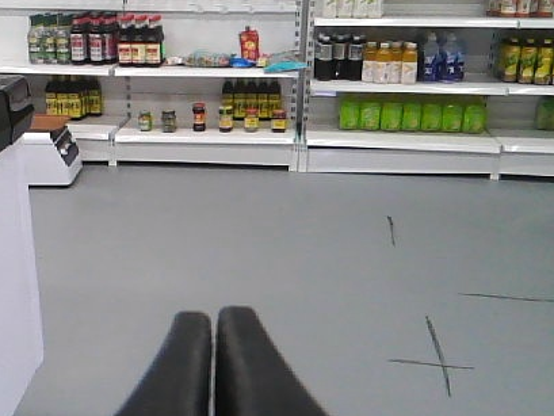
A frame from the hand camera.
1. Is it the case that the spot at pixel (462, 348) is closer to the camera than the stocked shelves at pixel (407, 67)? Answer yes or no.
Yes
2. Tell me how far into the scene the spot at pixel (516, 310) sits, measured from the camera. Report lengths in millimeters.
About 2122 mm from the camera.
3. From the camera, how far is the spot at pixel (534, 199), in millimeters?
Around 3057 mm.
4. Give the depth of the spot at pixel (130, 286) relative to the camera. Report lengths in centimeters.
214.4 cm or so.
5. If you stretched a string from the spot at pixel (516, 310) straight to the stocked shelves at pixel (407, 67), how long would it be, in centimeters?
They're about 145.5 cm apart.
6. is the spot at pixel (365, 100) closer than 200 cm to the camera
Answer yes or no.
No
